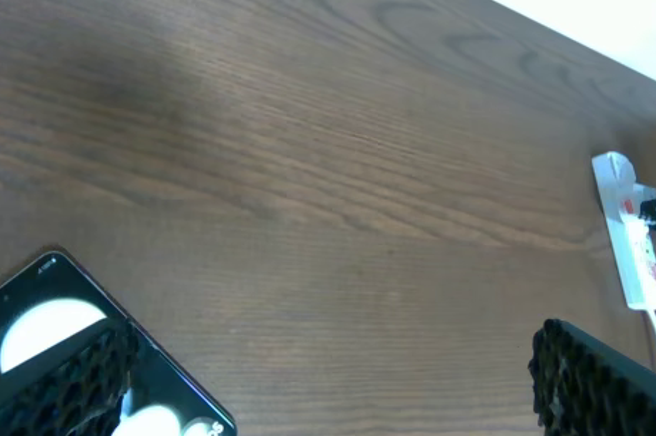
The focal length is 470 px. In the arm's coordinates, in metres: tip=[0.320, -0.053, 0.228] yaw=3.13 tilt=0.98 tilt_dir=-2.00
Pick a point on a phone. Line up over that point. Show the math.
Phone: pixel (54, 289)
Where the gripper would land: (134, 369)
Gap right in the picture ≈ -0.051 m
Gap up in the picture ≈ 0.041 m
Picture right, in the arm's axes = (cos(yaw), sin(yaw)) = (cos(3.13), sin(3.13)) = (-1.000, 0.012)
Picture up, in the arm's axes = (-sin(yaw), cos(yaw)) = (-0.012, -1.000)
Move = gap right × picture right + gap up × picture up = -0.051 × (-1.000, 0.012) + 0.041 × (-0.012, -1.000) = (0.051, -0.042) m
Goal = tip + move = (0.320, -0.053) + (0.051, -0.042) = (0.371, -0.095) m
Length of the move = √(0.051² + (-0.042)²) = 0.066 m
Lined up before the move (within 0.02 m)? 0.066 ≥ 0.02, so no
